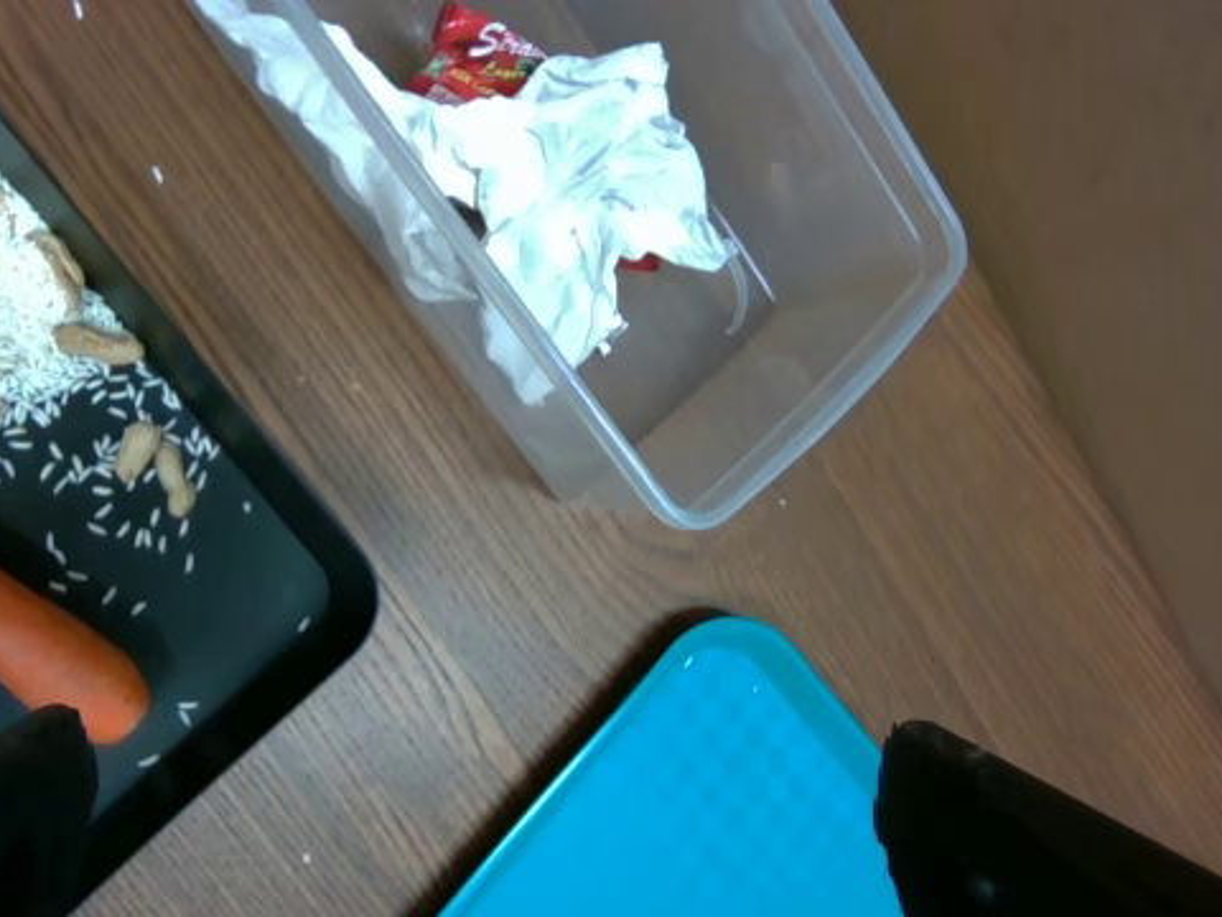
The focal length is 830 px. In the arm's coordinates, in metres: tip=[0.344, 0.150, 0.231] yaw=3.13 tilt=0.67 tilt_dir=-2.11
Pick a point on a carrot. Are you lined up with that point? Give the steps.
Carrot: pixel (31, 645)
Going straight down, the gripper lands at: (252, 613)
Error right in the picture ≈ -0.072 m
Error up in the picture ≈ -0.008 m
Picture right, in the arm's axes = (cos(yaw), sin(yaw)) = (cos(3.13), sin(3.13)) = (-1.000, 0.012)
Picture up, in the arm's axes = (-sin(yaw), cos(yaw)) = (-0.012, -1.000)
Move = error right × picture right + error up × picture up = -0.072 × (-1.000, 0.012) + (-0.008) × (-0.012, -1.000) = (0.072, 0.007) m
New position = tip + move = (0.344, 0.150) + (0.072, 0.007) = (0.416, 0.157) m
Length of the move = √(0.072² + 0.007²) = 0.072 m
Lined up (within 0.02 m)? 0.072 ≥ 0.02, so no
